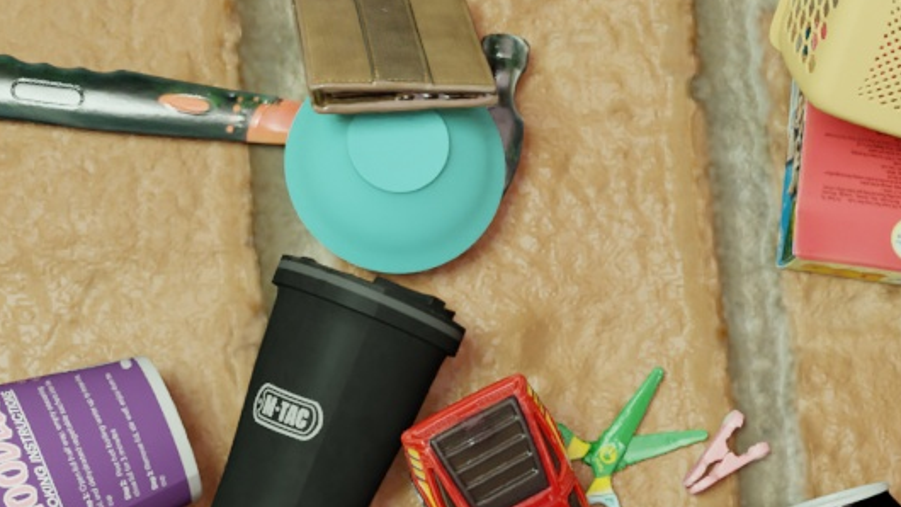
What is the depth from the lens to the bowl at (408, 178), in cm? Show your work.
Edge pixels: (284, 180), (507, 180)
Actual span across the view ≈ 12.1 cm
Apparent span = 507 - 284 = 223 px
Focal length ≈ 1560 px
Distance from the camera = focal length * actual span / apparent span = 1560 * 12.1 / 223 = 84.6 cm
